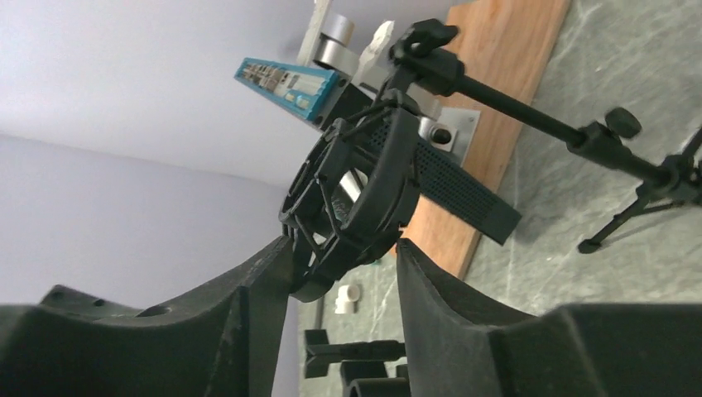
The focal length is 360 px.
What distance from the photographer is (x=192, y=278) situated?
2.957ft

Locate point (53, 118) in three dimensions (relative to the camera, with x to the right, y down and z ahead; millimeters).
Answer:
(-685, -176, 800)

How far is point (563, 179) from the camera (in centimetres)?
40.8

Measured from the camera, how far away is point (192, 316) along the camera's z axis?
0.213 feet

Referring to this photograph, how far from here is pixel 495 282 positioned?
0.461m

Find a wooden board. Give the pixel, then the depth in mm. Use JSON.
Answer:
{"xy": [515, 51], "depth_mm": 481}

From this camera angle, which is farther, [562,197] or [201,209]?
[201,209]

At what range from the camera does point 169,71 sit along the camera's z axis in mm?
717

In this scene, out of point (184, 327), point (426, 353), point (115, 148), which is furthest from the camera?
point (115, 148)

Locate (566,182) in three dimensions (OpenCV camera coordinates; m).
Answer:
(0.237, -0.016, 0.404)

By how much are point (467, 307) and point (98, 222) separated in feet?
3.280

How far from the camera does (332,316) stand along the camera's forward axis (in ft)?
2.637

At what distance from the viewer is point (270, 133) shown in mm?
910

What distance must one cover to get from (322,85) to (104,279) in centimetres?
80.4

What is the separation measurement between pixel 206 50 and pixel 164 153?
0.399 meters

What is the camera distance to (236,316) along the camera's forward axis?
79mm

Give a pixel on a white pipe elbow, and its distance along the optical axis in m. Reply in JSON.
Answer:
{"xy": [348, 296], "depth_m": 0.708}

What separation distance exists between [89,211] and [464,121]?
0.868 meters

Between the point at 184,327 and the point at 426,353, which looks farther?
the point at 426,353
